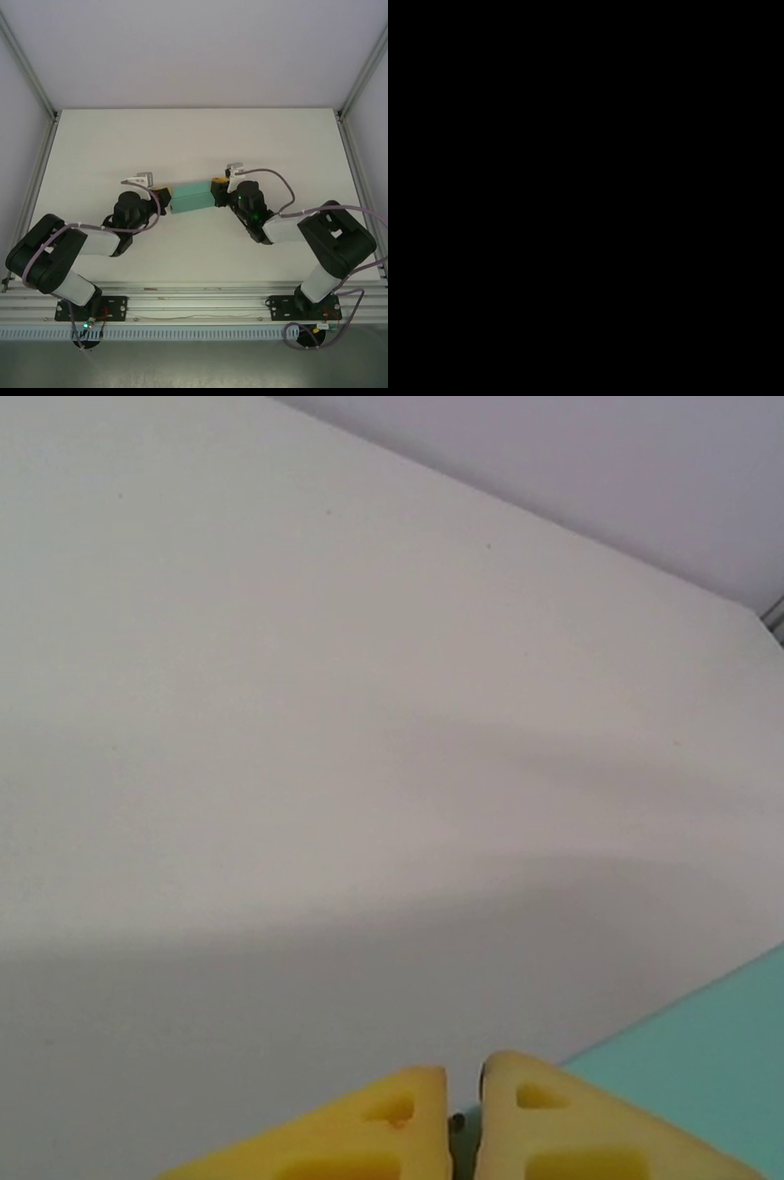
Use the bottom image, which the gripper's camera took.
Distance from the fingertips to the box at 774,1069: 7.0 cm.
